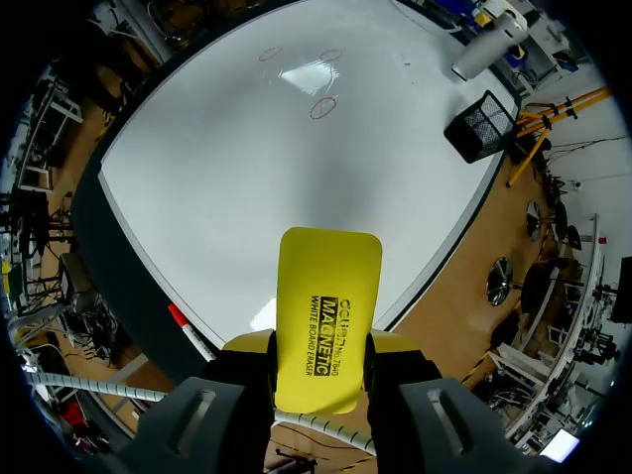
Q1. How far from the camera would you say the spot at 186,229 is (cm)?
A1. 24.7 cm

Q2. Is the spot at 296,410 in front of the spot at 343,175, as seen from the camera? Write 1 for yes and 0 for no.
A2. 1

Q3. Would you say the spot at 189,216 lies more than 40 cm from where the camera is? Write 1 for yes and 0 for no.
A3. 0

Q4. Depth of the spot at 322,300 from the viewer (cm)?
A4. 9.1 cm

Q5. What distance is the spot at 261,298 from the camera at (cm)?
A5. 25.1 cm

